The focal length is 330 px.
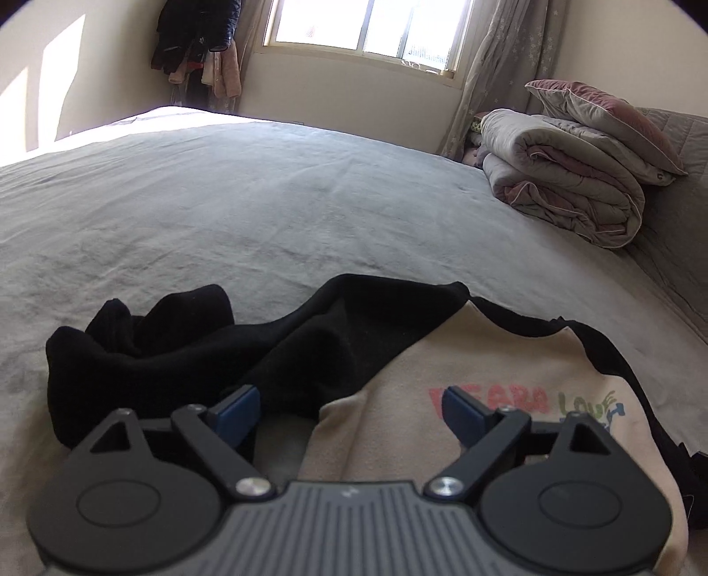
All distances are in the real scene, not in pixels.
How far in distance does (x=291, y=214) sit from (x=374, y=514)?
1.348ft

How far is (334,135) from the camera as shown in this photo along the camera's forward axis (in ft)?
3.59

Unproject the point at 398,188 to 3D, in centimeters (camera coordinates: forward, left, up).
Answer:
(63.4, -10.1, 24.9)

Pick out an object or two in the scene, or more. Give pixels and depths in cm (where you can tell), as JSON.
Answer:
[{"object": "grey bed", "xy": [310, 199], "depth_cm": 47.6}, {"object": "window", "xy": [367, 26]}]

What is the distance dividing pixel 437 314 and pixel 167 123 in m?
1.15

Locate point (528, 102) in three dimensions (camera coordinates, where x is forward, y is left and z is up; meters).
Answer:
(1.704, -1.246, 1.459)

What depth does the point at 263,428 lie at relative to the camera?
175 mm

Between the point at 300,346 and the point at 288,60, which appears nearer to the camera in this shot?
the point at 300,346

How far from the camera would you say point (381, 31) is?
1726 mm

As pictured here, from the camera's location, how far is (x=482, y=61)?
1531 millimetres

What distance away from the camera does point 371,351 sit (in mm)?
236

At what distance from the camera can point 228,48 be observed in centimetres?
158.3

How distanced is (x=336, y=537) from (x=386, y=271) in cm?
31.2

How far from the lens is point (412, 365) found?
24.2 centimetres

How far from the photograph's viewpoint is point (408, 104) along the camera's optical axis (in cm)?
193.6

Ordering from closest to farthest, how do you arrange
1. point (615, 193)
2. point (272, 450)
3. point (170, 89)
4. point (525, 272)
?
point (272, 450)
point (525, 272)
point (615, 193)
point (170, 89)

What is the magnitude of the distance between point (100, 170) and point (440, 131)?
7.043 ft

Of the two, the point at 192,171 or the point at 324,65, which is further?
the point at 324,65
